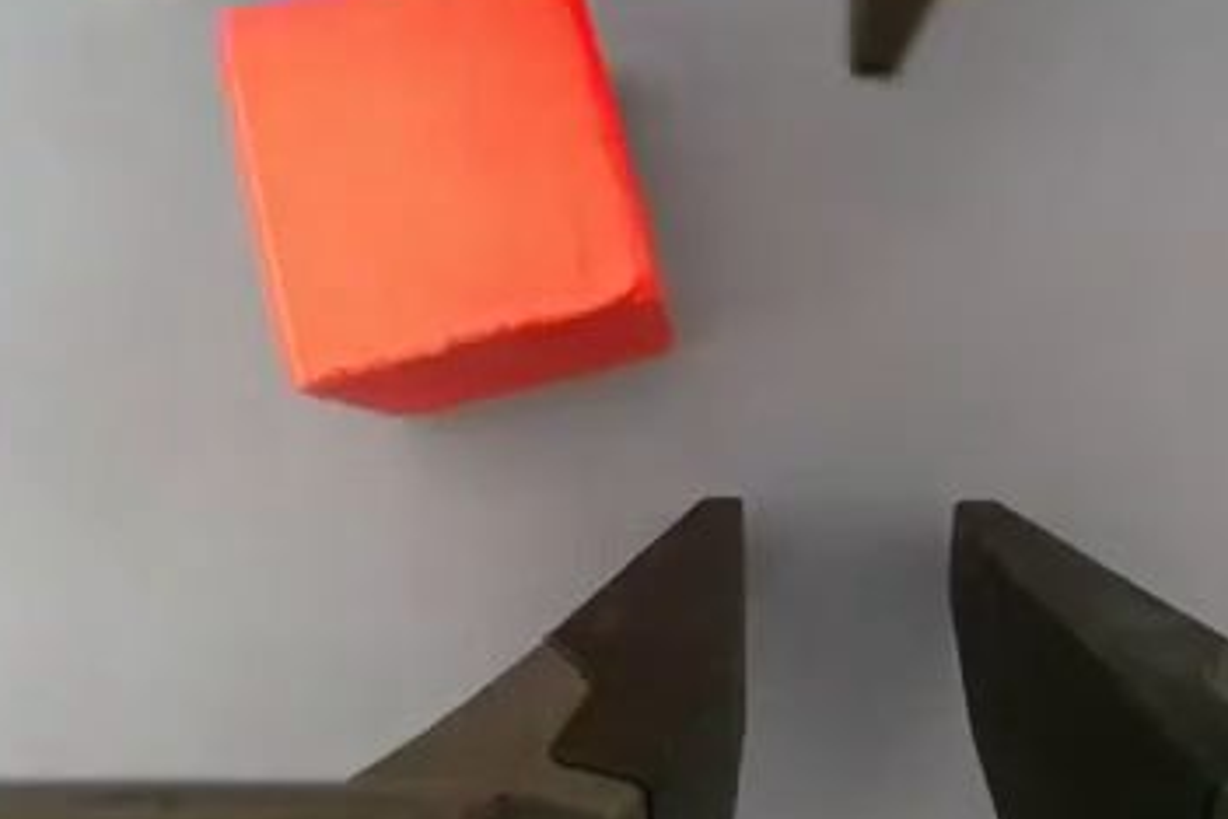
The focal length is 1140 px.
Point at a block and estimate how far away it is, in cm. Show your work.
Position in the image: (453, 239)
Edges: (258, 228), (621, 139)
Apparent span = √((621 − 258)² + (228 − 139)²) = 374 px
Physical span ≈ 3.0 cm
Depth = focal length × physical span / apparent span = 1140 × 3.0 / 374 = 9.1 cm
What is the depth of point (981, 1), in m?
0.13
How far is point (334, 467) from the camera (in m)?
0.12
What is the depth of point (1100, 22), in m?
0.13
